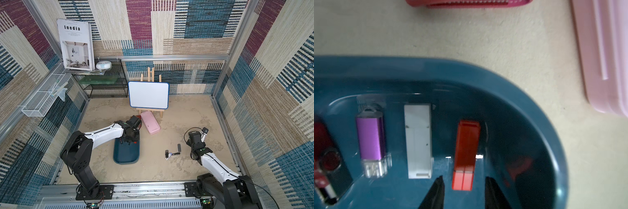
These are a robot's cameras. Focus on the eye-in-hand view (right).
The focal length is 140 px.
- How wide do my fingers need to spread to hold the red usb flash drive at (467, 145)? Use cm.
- ~1.5 cm
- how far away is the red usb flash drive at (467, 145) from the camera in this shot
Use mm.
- ~101 mm
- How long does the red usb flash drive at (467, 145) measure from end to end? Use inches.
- ~2.1 in
